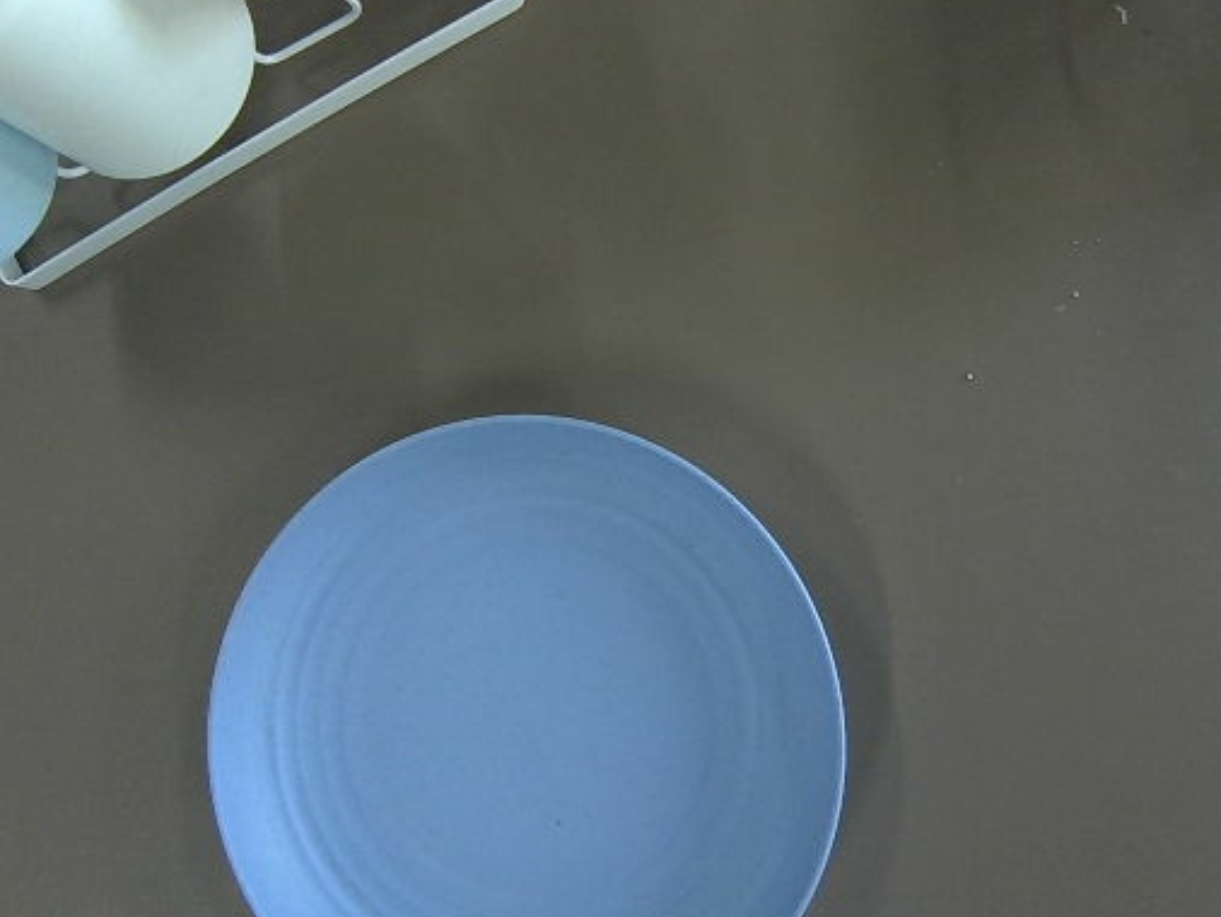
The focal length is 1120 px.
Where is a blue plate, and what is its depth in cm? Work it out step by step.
Position in the image: (527, 686)
Edge pixels: (215, 675), (836, 675)
Size in the image = 836 - 215 = 621 px
True size ~ 22.0 cm
Depth = focal length * true size / size in the image = 1120 * 22.0 / 621 = 39.7 cm
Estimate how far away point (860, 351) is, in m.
0.418
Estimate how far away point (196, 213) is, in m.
0.440
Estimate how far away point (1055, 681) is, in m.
0.406
